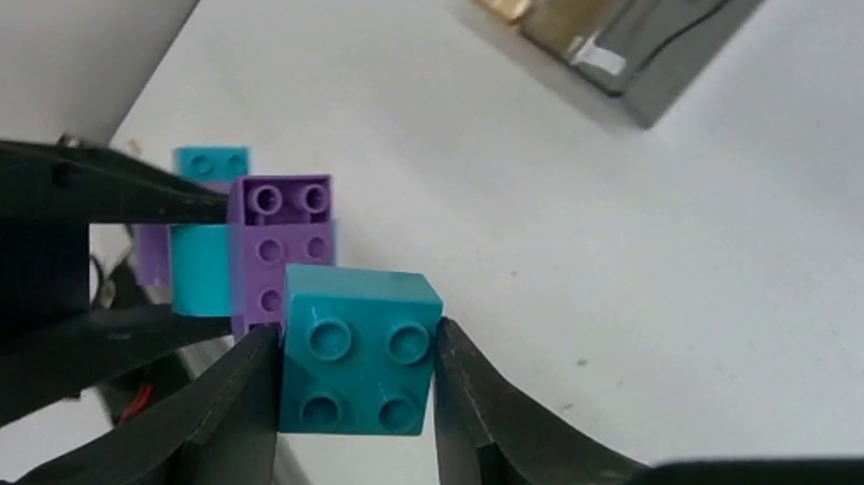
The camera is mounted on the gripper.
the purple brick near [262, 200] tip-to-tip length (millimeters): 31
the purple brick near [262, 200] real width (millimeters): 14
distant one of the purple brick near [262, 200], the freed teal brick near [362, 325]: purple brick
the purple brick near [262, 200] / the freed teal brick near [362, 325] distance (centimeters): 8
